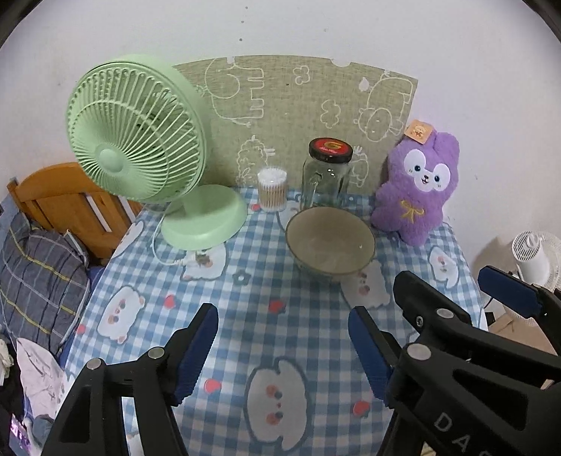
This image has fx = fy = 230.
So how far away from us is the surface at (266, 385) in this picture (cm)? 23.0 centimeters.
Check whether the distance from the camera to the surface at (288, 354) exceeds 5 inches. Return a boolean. True
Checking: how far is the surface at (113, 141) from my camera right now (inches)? 7.2 inches.
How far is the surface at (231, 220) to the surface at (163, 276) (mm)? 154 millimeters.
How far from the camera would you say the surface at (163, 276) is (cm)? 33.7 centimeters.
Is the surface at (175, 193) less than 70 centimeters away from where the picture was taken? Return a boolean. True
